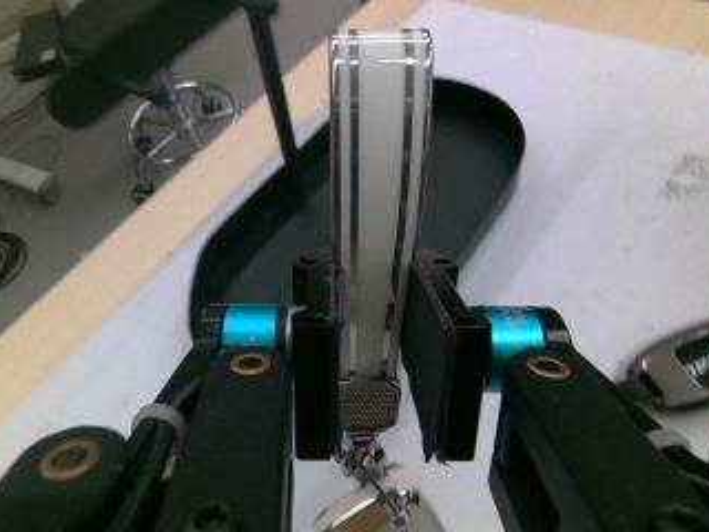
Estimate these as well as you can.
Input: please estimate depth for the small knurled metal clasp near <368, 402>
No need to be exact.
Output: 10 centimetres
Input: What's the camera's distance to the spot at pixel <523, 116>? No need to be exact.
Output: 41 centimetres
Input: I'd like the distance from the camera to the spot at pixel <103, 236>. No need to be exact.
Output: 124 centimetres
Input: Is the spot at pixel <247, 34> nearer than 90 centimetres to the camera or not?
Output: no
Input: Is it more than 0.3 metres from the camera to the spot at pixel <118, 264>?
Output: yes
